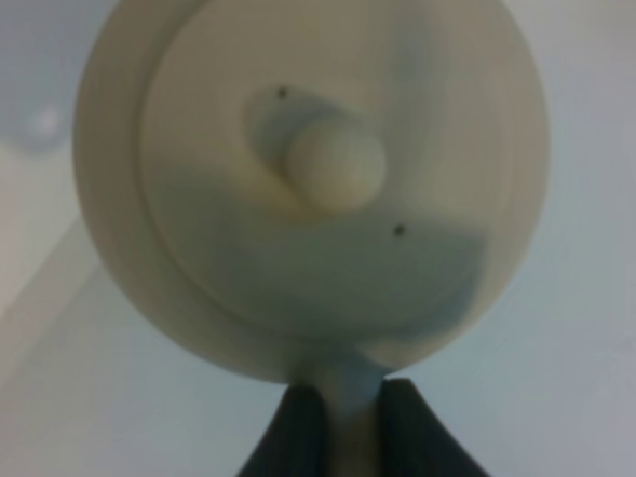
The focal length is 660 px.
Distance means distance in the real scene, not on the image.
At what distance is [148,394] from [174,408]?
14 millimetres

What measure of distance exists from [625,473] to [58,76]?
0.312 m

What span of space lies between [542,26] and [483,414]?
18.4 cm

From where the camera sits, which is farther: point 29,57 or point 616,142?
point 616,142

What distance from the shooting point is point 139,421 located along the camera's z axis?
1.060 feet

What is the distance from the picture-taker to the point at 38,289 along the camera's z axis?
0.311 m

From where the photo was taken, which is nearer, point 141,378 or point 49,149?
point 49,149

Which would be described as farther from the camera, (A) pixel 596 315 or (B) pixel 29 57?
(A) pixel 596 315

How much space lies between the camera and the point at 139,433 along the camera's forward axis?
1.062ft

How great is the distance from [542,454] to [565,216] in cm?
12.3

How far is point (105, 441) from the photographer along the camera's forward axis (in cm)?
32.6

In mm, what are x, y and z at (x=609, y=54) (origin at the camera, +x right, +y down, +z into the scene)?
(119, -75, 272)

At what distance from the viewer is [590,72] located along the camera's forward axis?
0.275m

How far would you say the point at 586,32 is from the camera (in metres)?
0.271

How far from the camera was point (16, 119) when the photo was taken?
0.739 ft

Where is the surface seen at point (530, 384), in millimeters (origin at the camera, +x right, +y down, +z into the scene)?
(104, 71, 321)

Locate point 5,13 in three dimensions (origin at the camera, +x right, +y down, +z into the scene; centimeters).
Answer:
(-8.8, -6.4, 18.9)

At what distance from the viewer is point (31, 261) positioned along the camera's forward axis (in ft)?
0.989

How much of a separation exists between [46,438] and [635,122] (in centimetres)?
30.9

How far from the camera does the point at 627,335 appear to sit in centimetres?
30.7

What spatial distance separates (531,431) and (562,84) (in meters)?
0.168
